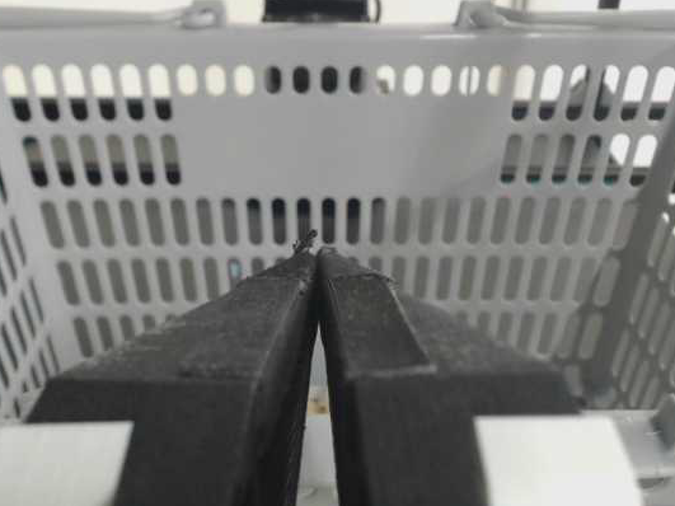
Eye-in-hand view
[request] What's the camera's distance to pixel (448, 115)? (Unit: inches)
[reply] 17.2
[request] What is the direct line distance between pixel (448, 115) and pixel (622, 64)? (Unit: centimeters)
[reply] 9.2
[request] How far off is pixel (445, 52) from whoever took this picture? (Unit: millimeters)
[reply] 399
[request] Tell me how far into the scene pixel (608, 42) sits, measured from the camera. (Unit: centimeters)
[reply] 39.9
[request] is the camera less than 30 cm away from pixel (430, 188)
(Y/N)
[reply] N
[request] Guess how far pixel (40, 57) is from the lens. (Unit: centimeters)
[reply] 38.8
